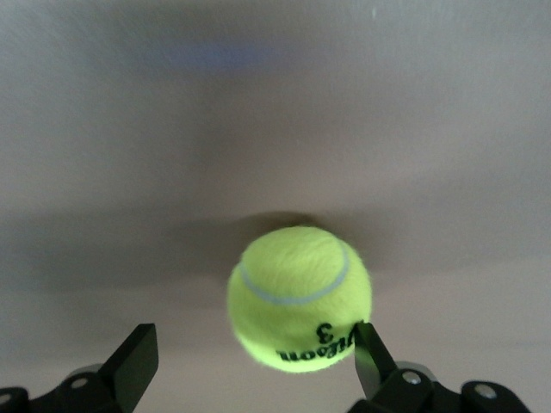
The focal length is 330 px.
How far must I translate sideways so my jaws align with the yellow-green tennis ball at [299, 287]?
right by 0.8 inches

